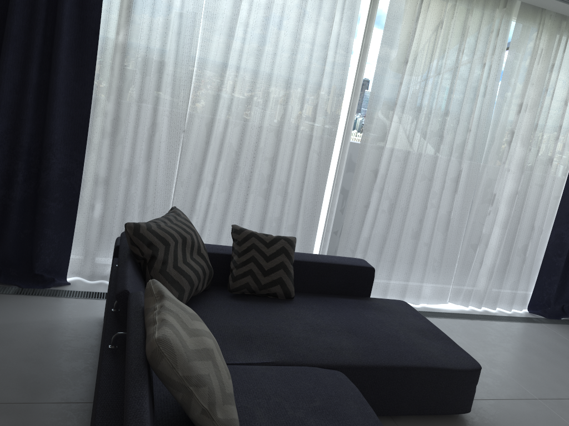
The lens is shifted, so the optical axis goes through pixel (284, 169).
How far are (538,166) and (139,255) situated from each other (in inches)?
137

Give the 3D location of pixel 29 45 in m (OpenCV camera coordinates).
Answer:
(-1.51, -0.74, 2.91)

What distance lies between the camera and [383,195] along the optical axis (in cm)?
386

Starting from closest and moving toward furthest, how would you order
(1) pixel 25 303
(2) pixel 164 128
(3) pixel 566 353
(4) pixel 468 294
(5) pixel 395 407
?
(5) pixel 395 407 → (1) pixel 25 303 → (2) pixel 164 128 → (3) pixel 566 353 → (4) pixel 468 294

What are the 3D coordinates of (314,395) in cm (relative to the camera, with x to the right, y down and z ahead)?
(12, 90, 195)

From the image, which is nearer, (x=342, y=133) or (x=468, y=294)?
(x=342, y=133)

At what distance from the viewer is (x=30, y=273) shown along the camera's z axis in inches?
125

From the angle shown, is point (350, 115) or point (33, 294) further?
point (350, 115)

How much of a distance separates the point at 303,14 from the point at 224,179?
1277 millimetres

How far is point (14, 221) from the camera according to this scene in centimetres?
307

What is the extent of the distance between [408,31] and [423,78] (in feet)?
1.21

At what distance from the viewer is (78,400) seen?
213 centimetres

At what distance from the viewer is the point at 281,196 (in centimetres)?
363

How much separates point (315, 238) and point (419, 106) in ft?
4.20

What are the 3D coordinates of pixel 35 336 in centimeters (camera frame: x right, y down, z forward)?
(-130, 87, 256)

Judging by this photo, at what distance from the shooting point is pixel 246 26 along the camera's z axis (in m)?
3.32

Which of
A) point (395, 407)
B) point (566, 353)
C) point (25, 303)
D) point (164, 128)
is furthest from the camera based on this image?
point (566, 353)

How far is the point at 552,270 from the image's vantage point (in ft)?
14.5

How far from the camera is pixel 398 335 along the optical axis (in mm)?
2651

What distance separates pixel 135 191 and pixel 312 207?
129 centimetres

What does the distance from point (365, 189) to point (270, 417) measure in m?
2.24

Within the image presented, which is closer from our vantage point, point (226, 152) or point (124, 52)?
point (124, 52)

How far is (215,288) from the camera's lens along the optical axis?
2856 mm
